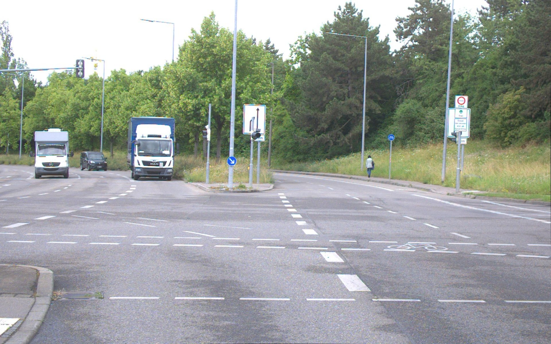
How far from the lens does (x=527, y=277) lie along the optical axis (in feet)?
41.4

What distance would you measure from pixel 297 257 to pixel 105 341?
6.99m

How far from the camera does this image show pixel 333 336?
8.28m

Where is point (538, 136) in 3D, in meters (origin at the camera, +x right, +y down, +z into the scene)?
(18.68, -2.27, 69.39)

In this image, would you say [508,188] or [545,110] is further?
[545,110]

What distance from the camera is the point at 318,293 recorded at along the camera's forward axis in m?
10.8

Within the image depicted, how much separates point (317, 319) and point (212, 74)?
54.1m

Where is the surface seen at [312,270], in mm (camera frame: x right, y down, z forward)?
(522, 1344, 13075)

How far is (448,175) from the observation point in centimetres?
5799

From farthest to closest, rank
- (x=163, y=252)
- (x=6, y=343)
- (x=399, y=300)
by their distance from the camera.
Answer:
(x=163, y=252) → (x=399, y=300) → (x=6, y=343)

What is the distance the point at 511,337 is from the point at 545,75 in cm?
6623

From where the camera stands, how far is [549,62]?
232ft

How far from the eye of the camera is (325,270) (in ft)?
42.8

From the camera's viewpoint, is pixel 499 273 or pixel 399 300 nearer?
pixel 399 300

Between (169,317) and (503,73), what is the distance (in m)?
70.9

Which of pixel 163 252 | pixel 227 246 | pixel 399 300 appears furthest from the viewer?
pixel 227 246

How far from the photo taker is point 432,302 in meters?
10.3

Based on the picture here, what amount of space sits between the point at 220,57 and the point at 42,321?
177 ft

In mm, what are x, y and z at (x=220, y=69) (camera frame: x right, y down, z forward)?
(-3399, -6278, 62752)

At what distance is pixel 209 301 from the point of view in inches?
400

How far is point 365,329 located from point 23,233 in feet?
36.6

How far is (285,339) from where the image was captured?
810 cm

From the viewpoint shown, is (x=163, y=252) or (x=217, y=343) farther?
(x=163, y=252)
